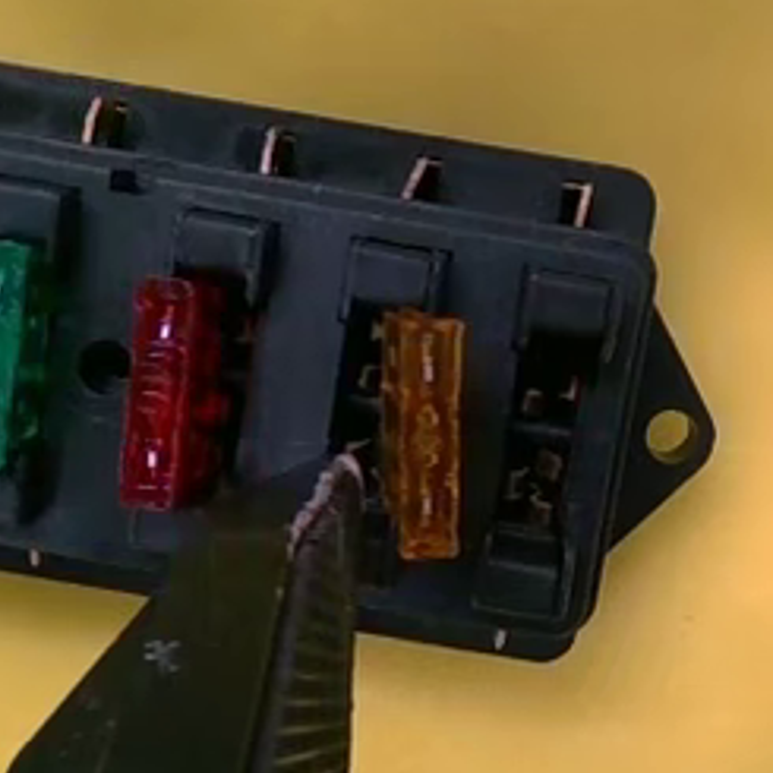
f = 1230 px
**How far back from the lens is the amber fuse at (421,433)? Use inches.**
4.4

